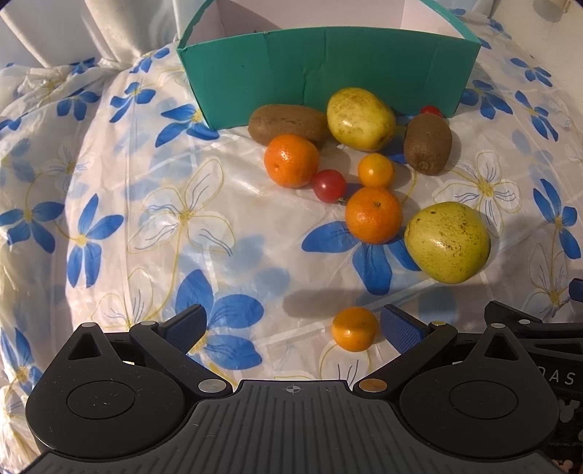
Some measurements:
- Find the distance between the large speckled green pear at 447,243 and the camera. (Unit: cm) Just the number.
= 15.5
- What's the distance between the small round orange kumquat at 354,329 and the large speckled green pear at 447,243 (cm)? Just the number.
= 8.2
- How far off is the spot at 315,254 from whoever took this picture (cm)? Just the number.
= 21.0
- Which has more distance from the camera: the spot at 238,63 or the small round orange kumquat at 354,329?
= spot at 238,63
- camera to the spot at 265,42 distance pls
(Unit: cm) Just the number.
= 17.6
